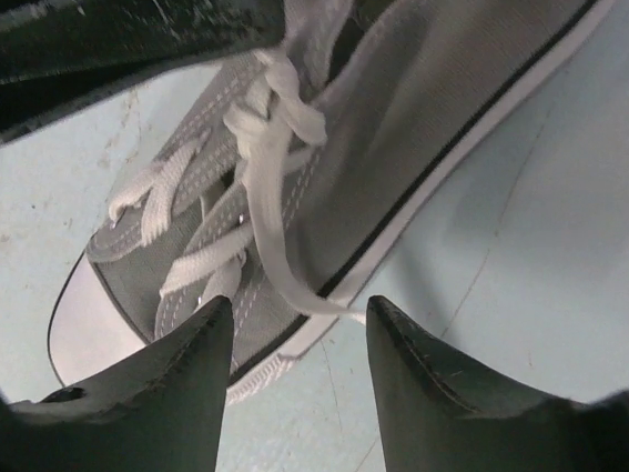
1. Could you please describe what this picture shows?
A grey sneaker with pale laces rests on a light, cracked-looking surface, with a dark gripper's fingers close to one of its laces.
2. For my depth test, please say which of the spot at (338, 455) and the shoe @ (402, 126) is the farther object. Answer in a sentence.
The spot at (338, 455) is more distant.
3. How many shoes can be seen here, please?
There is one shoe.
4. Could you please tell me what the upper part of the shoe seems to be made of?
It seems to be made of fabric, such as canvas.
